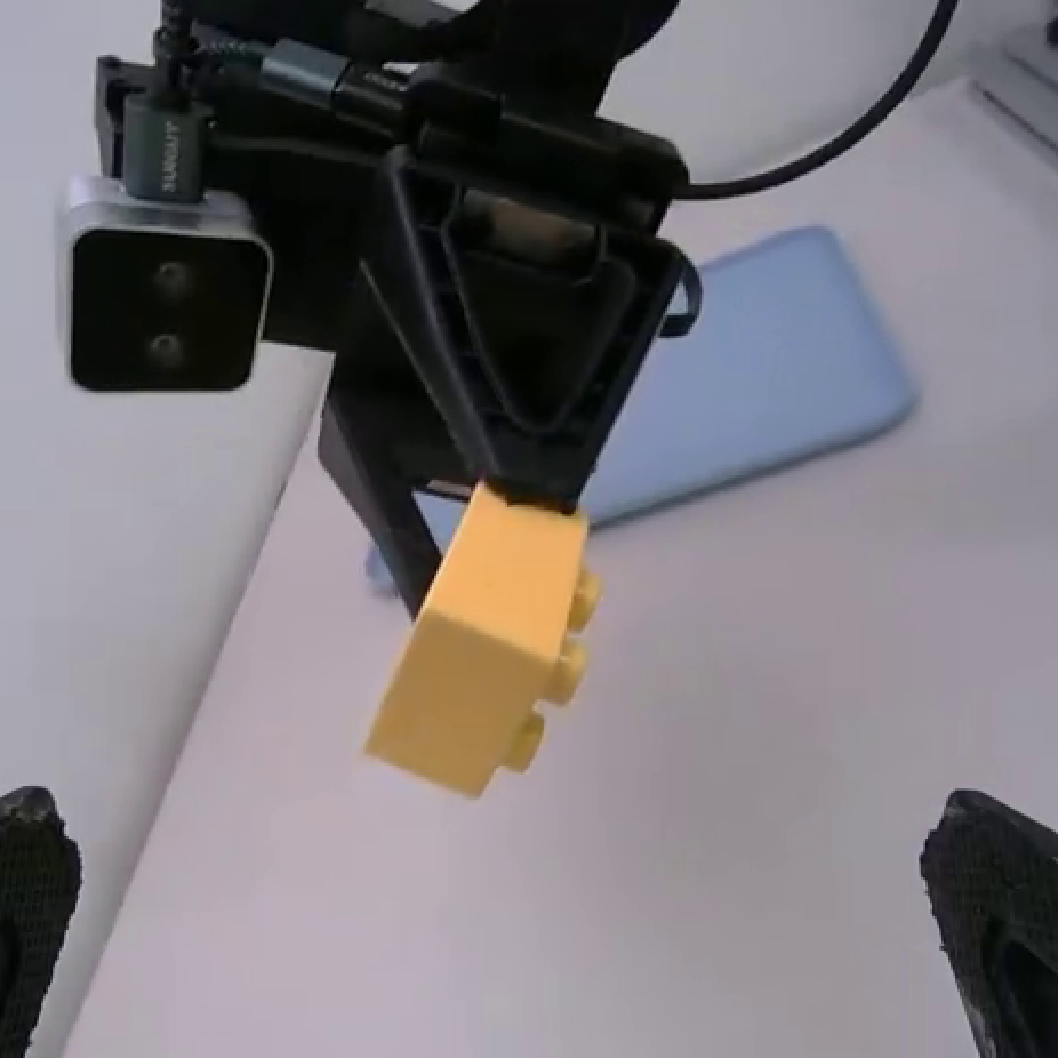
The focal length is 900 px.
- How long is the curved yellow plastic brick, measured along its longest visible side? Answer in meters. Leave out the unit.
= 0.043
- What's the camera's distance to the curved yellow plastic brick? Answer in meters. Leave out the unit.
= 0.114
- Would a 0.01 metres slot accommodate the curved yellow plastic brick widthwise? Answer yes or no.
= no
